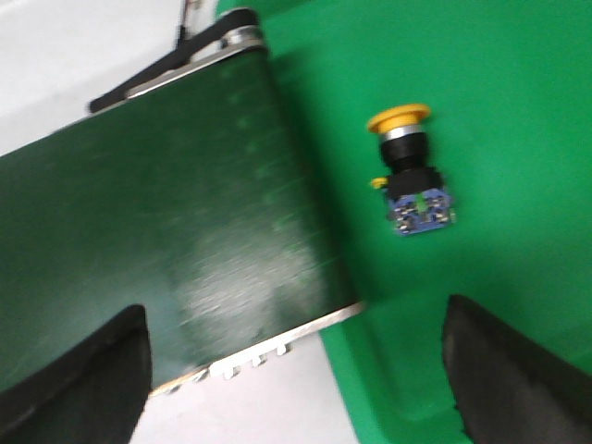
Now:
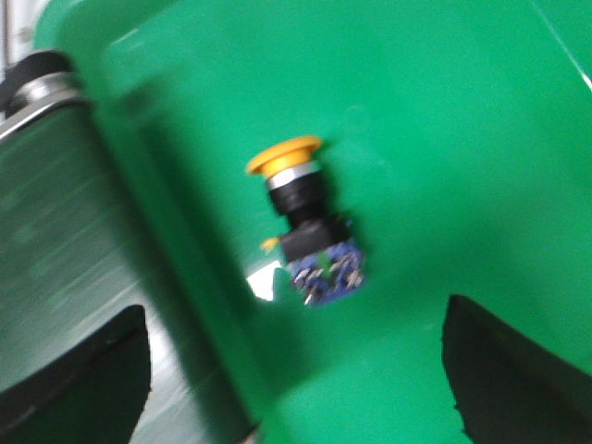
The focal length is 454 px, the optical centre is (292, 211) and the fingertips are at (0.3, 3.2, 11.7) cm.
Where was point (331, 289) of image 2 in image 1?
[423, 221]
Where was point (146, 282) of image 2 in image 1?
[294, 186]
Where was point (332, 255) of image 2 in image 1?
[426, 197]
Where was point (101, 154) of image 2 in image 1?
[273, 90]
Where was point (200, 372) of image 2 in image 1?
[326, 254]
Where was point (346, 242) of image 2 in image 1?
[440, 189]
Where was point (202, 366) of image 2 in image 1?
[328, 250]
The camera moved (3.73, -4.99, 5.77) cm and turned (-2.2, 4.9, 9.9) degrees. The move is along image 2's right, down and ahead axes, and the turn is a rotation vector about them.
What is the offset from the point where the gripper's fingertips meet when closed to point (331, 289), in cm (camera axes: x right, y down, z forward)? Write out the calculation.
Match in image 1: (423, 221)
Lens distortion: small
Corrected for the turn = (423, 221) rotated by (2.2, -4.9, -9.9) degrees = (380, 185)
Parallax in y = 185 - 289 = -104 px
Pixels from centre = 185 - 211 = -26 px
Depth = (focal length · move down - pixels from centre · move ahead) / parallax = (454 · (-4.99) - (-26) · 5.77) / (-104) = (-2265.46 - (-150.02)) / (-104) = -2115.44 / (-104) = 20.3 cm
Right of the camera = (x - centre x) · depth / focal length = (331 - 292) · 20.3 / 454 = 1.7 cm
Down from the camera = (y - centre y) · depth / focal length = (289 - 211) · 20.3 / 454 = 3.5 cm
From the fingertips = (right, down, depth) - fingertips = (1.7, 3.5, 20.3) - (0.3, 3.2, 11.7) = (1.4, 0.3, 8.6) cm
Would closing now pinch that exact spot? no
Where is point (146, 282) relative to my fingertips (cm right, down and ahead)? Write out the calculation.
Match in image 1: (294, 186)
Lens distortion: small
Corrected for the turn = (294, 186) rotated by (2.2, -4.9, -9.9) degrees = (249, 172)
Parallax in y = 172 - 282 = -110 px
Pixels from centre = 172 - 211 = -39 px
Depth = (focal length · move down - pixels from centre · move ahead) / parallax = (454 · (-4.99) - (-39) · 5.77) / (-110) = (-2265.46 - (-225.03)) / (-110) = -2040.43 / (-110) = 18.5 cm
Right of the camera = (x - centre x) · depth / focal length = (146 - 292) · 18.5 / 454 = -5.9 cm
Down from the camera = (y - centre y) · depth / focal length = (282 - 211) · 18.5 / 454 = 2.9 cm
From the fingertips = (right, down, depth) - fingertips = (-5.9, 2.9, 18.5) - (0.3, 3.2, 11.7) = (-6.2, -0.3, 6.8) cm
Would closing now pinch that exact spot? no
